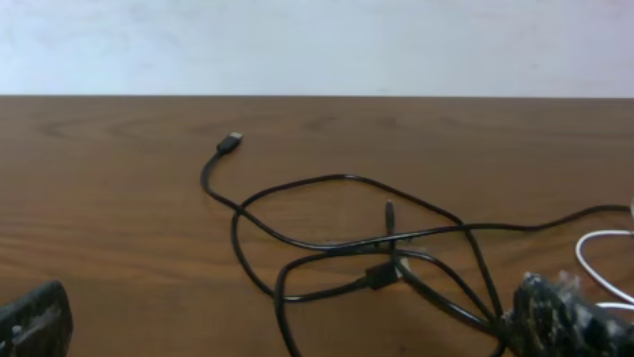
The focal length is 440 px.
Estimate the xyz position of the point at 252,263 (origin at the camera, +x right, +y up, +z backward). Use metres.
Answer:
(-0.050, -0.065, -0.337)

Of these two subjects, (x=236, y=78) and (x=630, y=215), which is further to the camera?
(x=236, y=78)

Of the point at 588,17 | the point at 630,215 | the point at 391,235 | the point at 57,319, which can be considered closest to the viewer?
the point at 57,319

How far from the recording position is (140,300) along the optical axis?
0.999 ft

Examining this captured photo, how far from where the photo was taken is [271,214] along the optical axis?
0.388 metres

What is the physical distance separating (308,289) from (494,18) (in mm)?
426

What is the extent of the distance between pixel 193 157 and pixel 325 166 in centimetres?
14.2

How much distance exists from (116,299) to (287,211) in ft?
0.511

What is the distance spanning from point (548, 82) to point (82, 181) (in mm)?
581

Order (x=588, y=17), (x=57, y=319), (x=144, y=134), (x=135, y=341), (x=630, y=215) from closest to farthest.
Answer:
(x=57, y=319), (x=135, y=341), (x=630, y=215), (x=144, y=134), (x=588, y=17)

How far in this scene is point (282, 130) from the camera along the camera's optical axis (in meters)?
0.522

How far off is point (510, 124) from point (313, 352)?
39.2 cm

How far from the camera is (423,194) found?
419 millimetres

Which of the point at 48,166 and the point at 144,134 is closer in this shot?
the point at 48,166

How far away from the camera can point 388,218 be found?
15.09 inches

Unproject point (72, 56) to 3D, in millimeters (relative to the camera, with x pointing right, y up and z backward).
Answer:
(-330, 165, -568)

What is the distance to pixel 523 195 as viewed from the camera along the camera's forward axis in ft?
1.380

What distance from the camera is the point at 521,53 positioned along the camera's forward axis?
0.578m

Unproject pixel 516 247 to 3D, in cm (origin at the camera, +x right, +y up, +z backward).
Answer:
(15.7, -5.4, -36.2)

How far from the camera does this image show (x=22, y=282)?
0.314m

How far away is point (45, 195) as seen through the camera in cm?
40.2

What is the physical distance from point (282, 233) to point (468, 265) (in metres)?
0.146

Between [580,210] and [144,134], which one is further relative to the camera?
[144,134]
